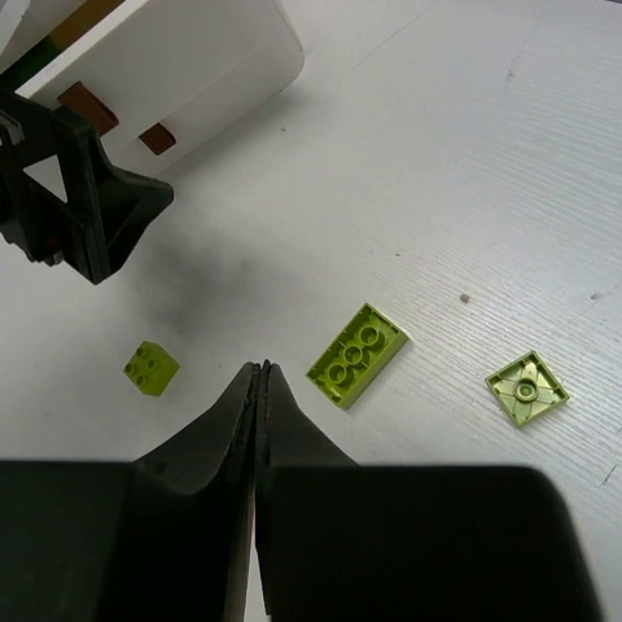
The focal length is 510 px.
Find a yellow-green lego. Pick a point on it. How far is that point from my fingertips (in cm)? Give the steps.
Where the fingertips would meet: pixel (262, 375), depth ~ 14.9 cm
Yellow-green lego: pixel (152, 368), depth ~ 39.9 cm
Forward = object depth - fingertip depth = 39.9 - 14.9 = 25.0 cm
Right of the fingertips ~ -9.7 cm
Down from the fingertips ~ 2.3 cm
Distance = sqrt(forward**2 + right**2 + down**2) = sqrt(25.0**2 + (-9.7)**2 + 2.3**2) = 26.9 cm
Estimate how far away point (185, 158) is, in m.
0.46
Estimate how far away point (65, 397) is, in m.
0.46
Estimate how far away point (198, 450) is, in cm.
8.4
